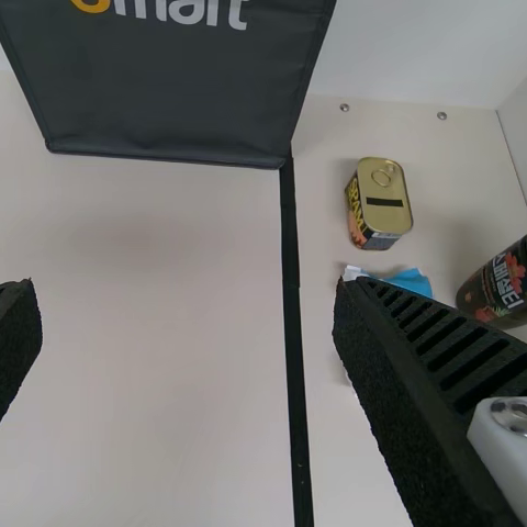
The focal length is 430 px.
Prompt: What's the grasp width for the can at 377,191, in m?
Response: 0.065 meters

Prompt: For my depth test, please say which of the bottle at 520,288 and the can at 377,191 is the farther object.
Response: the can

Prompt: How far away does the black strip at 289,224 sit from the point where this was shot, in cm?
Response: 50.6 centimeters

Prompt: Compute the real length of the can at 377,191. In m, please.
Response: 0.109 meters

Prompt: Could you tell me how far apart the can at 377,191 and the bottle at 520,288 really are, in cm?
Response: 17.0 centimeters

